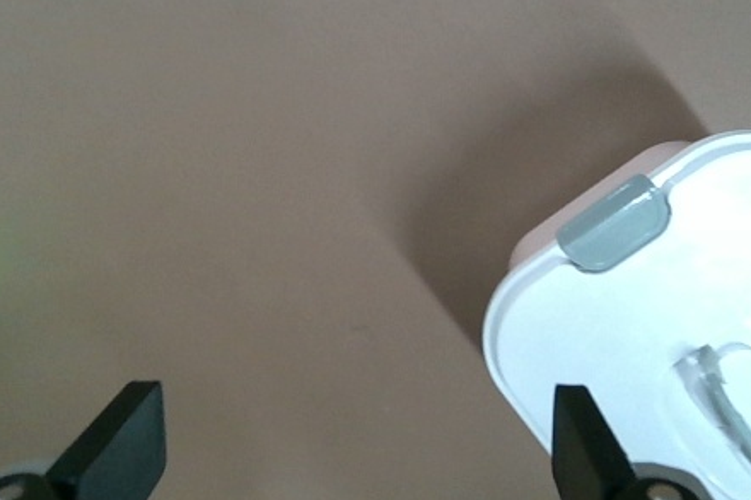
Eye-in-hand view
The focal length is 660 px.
The box at column 736, row 284, left or right of the fingertips, and how much?
212 millimeters right.
Determine the axial distance between the fingertips and the box at column 736, row 284.
229 millimeters.
